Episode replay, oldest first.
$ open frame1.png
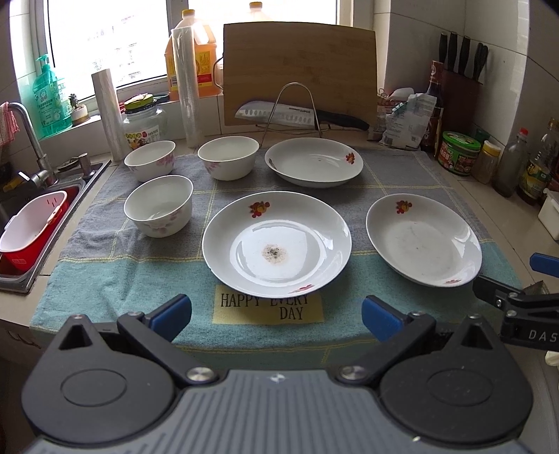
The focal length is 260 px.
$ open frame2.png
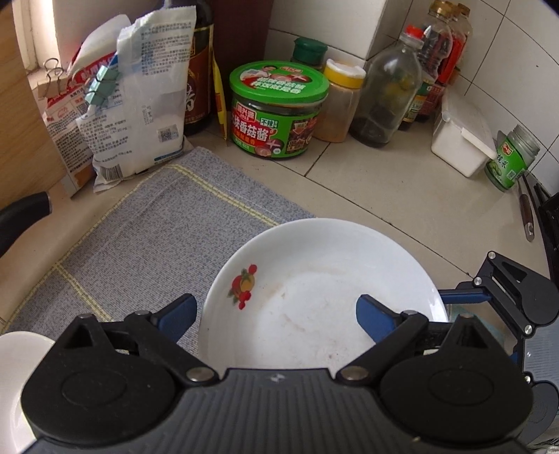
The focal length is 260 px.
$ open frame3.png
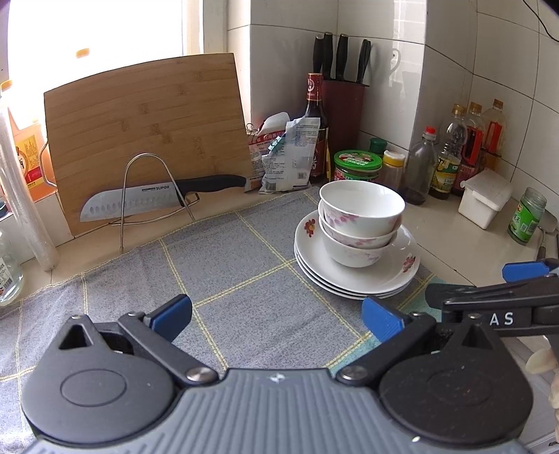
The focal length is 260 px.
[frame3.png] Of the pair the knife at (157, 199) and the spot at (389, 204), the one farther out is the knife at (157, 199).
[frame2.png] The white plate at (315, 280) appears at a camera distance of 7.0 inches.
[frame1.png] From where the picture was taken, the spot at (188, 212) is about 14.1 inches away.
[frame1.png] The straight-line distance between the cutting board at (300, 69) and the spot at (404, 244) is 16.8 inches.
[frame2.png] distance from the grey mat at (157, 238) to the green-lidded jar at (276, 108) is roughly 6.1 inches
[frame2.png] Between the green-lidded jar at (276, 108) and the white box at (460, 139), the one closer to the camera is the green-lidded jar.
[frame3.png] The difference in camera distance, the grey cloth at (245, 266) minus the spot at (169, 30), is -3.6 inches.
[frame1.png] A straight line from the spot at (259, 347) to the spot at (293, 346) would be 1.3 inches long.
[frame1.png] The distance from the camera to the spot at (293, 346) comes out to 9.6 inches.
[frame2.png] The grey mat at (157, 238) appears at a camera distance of 7.8 inches.
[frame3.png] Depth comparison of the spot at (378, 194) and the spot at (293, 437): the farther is the spot at (378, 194).
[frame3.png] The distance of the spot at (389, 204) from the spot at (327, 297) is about 5.9 inches.
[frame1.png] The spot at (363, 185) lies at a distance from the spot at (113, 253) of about 17.1 inches.
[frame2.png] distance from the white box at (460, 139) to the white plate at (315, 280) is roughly 13.1 inches
